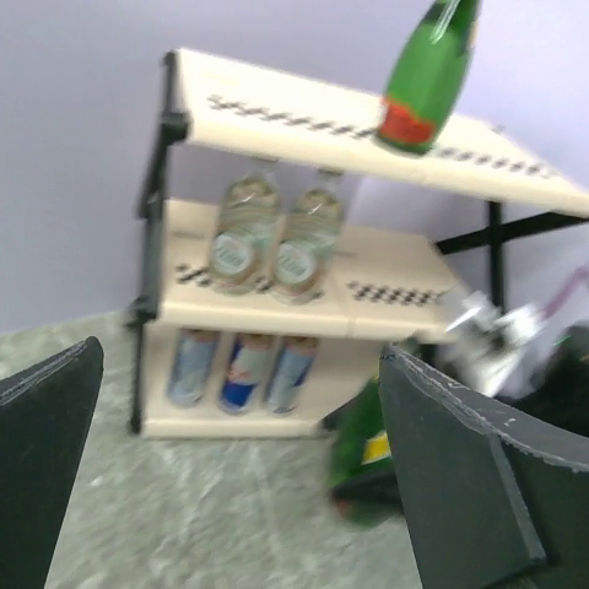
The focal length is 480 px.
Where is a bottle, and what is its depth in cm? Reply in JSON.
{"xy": [430, 70], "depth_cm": 42.6}
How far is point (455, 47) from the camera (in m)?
0.418
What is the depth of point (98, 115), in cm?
62.2
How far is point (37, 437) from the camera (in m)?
0.107
